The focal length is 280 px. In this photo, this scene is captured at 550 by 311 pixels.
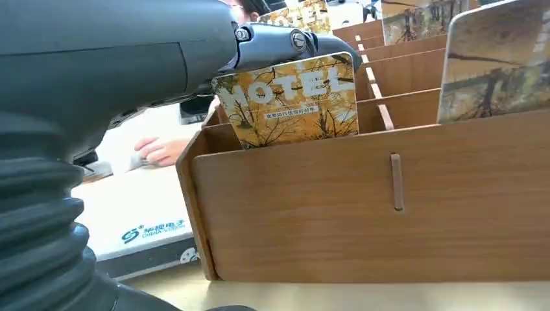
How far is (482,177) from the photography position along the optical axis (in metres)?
0.11

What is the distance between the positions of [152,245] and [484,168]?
17.3 centimetres

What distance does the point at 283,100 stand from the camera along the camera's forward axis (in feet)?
0.38

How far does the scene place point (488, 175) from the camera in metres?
0.11

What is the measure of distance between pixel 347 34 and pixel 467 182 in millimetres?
177

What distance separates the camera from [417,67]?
0.17 metres

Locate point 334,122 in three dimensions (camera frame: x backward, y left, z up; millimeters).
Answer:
(-120, -23, 15)

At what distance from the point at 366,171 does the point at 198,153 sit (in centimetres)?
9.0

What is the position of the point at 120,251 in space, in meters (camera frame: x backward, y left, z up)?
(-0.162, 0.094, -0.055)

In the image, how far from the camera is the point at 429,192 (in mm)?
115

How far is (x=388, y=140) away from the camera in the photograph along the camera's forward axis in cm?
11.3

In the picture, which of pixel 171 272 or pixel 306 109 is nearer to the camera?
pixel 306 109

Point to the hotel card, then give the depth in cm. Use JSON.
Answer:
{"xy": [288, 101], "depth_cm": 11.6}

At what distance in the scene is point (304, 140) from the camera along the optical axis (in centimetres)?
12.7

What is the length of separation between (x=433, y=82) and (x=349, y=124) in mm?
92

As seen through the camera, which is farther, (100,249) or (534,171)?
(100,249)

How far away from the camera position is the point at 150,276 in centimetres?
17.2
